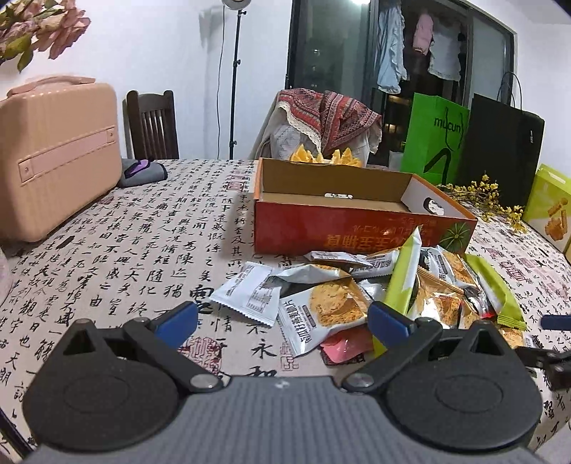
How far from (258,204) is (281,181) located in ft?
0.755

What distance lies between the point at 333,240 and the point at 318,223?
0.105 ft

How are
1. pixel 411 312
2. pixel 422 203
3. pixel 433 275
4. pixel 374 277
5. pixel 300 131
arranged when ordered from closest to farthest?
pixel 411 312 < pixel 433 275 < pixel 374 277 < pixel 422 203 < pixel 300 131

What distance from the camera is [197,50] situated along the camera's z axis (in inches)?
53.12

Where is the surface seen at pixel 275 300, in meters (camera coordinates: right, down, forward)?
(-0.008, 0.059, 0.246)

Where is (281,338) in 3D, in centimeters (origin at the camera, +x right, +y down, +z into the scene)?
(-0.2, 8.8, 22.2)

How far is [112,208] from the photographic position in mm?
419

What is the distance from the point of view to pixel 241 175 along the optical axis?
0.619 m

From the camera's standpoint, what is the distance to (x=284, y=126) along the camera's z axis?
1201 mm

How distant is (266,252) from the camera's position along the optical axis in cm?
33.2

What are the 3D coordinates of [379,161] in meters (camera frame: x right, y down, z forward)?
(1.298, -1.031, 3.336)

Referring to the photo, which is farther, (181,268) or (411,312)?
(181,268)

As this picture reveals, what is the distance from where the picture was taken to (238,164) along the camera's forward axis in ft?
2.331

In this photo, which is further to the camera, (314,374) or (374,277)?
(374,277)

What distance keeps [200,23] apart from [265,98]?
29.61 inches

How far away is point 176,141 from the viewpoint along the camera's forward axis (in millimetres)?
1123

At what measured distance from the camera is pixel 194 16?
3.727 ft

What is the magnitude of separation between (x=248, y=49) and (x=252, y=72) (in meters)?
0.180

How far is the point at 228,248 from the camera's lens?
1.112ft

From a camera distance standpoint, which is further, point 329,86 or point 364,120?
point 329,86

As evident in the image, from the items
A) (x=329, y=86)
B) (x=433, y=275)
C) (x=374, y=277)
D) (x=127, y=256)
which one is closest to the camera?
(x=433, y=275)

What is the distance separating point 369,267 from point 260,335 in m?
0.136

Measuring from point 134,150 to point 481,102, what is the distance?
1.143 m
